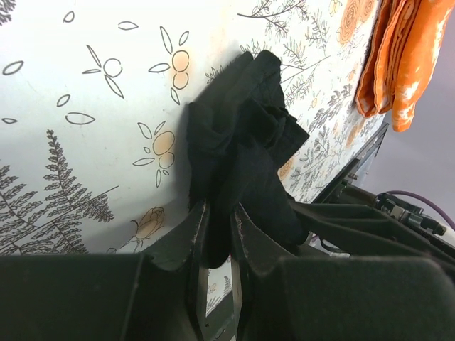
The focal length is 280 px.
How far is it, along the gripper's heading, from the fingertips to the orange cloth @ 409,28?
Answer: 226 mm.
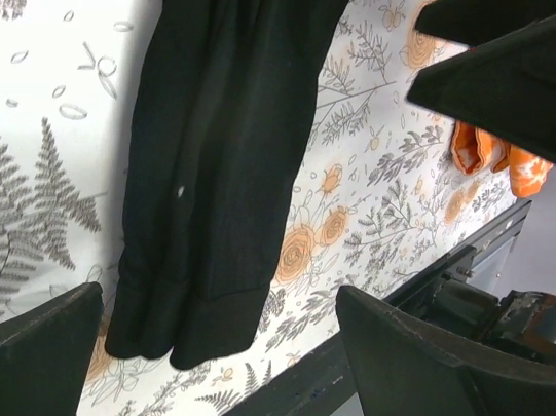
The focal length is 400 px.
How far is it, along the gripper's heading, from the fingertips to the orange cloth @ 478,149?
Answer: 204 mm.
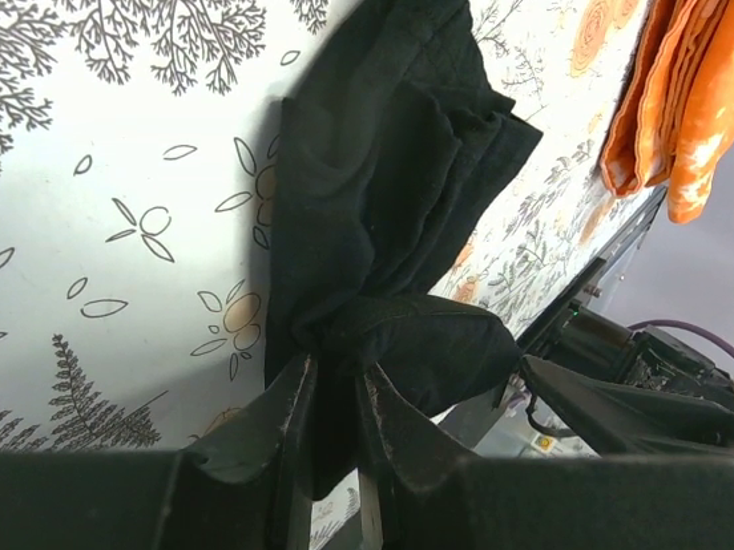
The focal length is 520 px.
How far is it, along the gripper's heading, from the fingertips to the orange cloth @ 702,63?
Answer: 215 mm.
